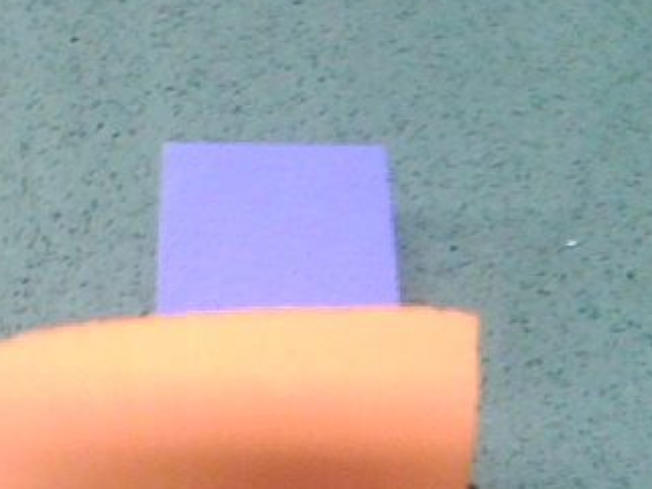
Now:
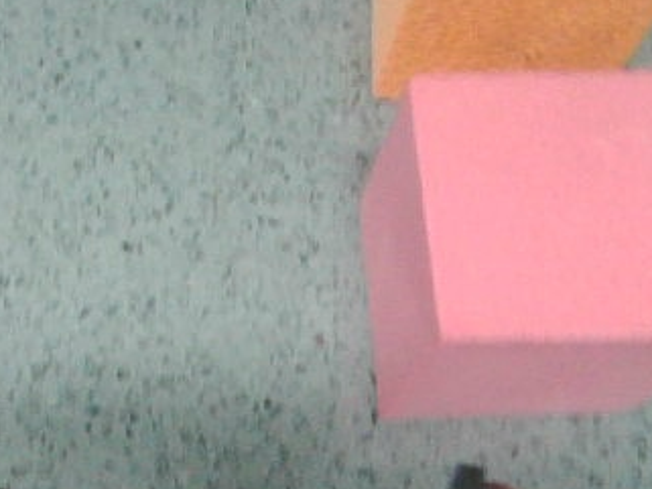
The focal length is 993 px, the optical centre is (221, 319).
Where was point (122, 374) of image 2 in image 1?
out of view
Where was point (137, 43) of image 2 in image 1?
out of view
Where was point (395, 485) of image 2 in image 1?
out of view
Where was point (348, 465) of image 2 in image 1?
out of view
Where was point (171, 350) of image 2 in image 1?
out of view
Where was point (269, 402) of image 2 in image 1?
out of view
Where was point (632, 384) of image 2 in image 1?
out of view
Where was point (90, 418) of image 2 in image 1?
out of view
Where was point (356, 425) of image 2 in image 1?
out of view
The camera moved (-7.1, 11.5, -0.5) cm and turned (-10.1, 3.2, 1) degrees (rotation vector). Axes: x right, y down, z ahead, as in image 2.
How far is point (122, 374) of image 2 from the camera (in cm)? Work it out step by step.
In image 1: out of view, so can't triangulate
Depth ≈ 23.9 cm
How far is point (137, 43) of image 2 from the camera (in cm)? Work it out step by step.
In image 1: out of view, so can't triangulate
Depth ≈ 27.2 cm
